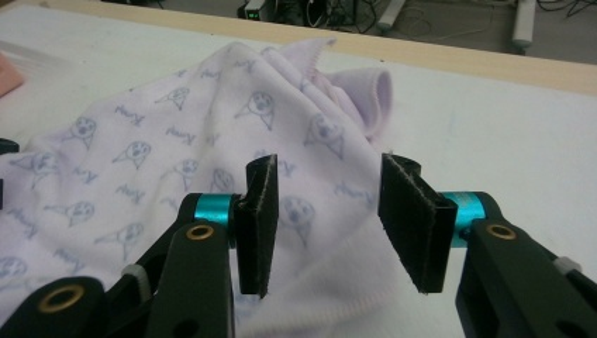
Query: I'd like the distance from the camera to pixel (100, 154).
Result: 246 millimeters
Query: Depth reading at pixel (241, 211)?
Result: 72 millimeters
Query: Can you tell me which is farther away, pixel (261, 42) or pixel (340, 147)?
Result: pixel (261, 42)
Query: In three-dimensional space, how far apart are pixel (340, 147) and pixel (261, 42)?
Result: 209 millimeters
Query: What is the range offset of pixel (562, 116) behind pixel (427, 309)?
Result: 69 millimeters
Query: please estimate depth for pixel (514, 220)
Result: 175 millimeters
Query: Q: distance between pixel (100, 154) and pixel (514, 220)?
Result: 296 millimeters
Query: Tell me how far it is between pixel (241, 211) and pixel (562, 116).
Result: 258 millimeters
